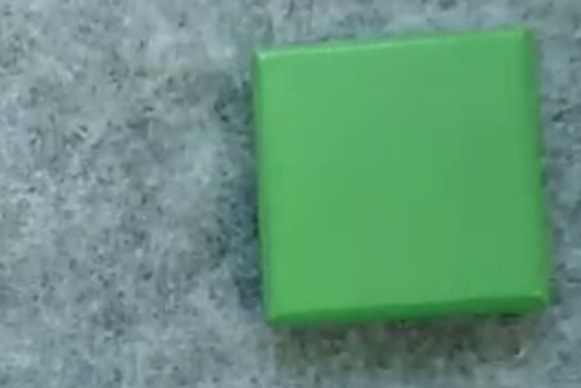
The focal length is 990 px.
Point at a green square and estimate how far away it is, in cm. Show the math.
Location: (401, 203)
Edges: (261, 184), (540, 169)
Apparent span = sqrt((540 - 261)**2 + (184 - 169)**2) = 279 px
True span ~ 3.4 cm
Depth = focal length * true span / apparent span = 990 * 3.4 / 279 = 12.1 cm
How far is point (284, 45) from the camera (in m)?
0.134
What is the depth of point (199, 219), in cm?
13.4
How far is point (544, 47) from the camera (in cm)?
13.0
